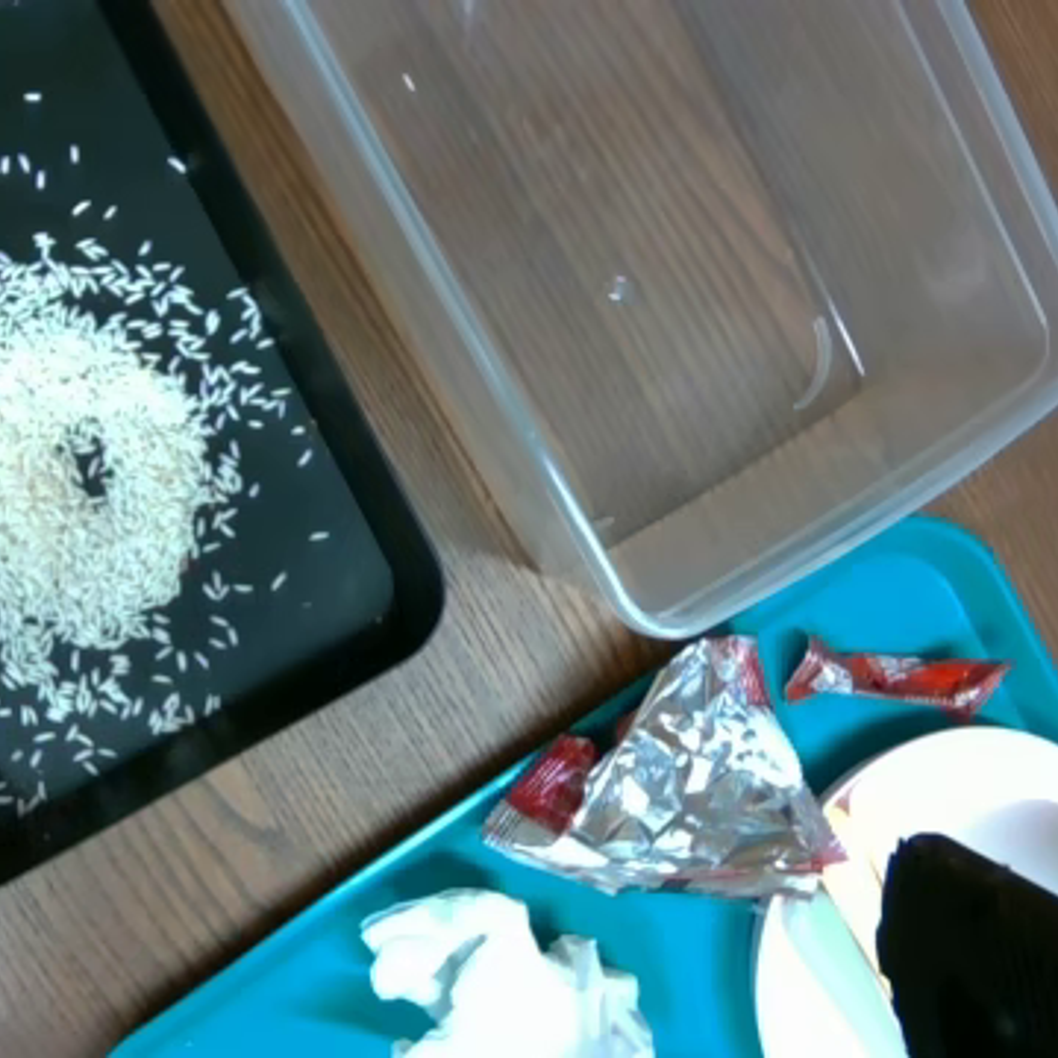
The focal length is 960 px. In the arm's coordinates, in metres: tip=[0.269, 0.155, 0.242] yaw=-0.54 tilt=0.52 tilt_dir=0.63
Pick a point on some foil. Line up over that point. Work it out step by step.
Foil: pixel (695, 821)
Going straight down, the gripper lands at: (271, 640)
Offset right in the picture ≈ 0.144 m
Offset up in the picture ≈ -0.061 m
Picture right, in the arm's axes = (cos(yaw), sin(yaw)) = (cos(-0.54), sin(-0.54)) = (0.858, -0.514)
Picture up, in the arm's axes = (-sin(yaw), cos(yaw)) = (0.514, 0.858)
Move = offset right × picture right + offset up × picture up = 0.144 × (0.858, -0.514) + (-0.061) × (0.514, 0.858) = (0.092, -0.126) m
Target = tip + move = (0.269, 0.155) + (0.092, -0.126) = (0.361, 0.029) m
Length of the move = √(0.092² + (-0.126)²) = 0.156 m
Lined up before the move (within 0.02 m)? 0.156 ≥ 0.02, so no
